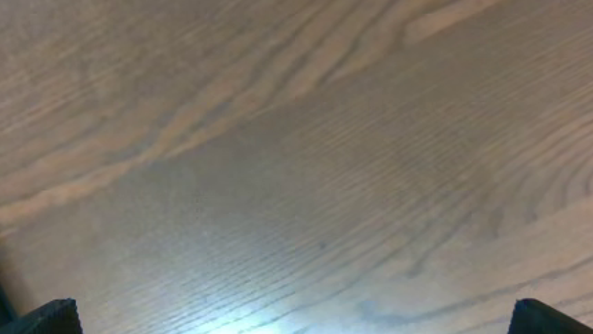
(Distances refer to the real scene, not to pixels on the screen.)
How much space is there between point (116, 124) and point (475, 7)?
0.31 meters

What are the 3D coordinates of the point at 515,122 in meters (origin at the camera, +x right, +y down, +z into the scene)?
(0.183, -0.037, 0.375)

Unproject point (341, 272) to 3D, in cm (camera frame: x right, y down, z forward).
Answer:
(3.8, 9.0, 38.0)

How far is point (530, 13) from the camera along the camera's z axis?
37.2 cm

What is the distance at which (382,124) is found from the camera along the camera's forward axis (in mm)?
375

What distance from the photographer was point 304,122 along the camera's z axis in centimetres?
37.5

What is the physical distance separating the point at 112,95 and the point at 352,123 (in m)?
0.20

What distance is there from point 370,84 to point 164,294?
249 mm

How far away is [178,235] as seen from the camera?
1.243ft

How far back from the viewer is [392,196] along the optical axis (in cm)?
37.8

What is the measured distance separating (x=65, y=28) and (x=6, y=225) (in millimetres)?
176

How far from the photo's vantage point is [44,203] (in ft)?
1.24

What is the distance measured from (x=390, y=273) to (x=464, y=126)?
138 mm

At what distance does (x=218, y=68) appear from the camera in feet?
1.23

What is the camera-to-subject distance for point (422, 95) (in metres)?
0.37

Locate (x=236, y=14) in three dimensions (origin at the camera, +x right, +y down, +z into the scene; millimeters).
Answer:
(-50, -126, 372)

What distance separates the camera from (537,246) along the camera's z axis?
38.0 centimetres

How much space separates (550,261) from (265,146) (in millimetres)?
261
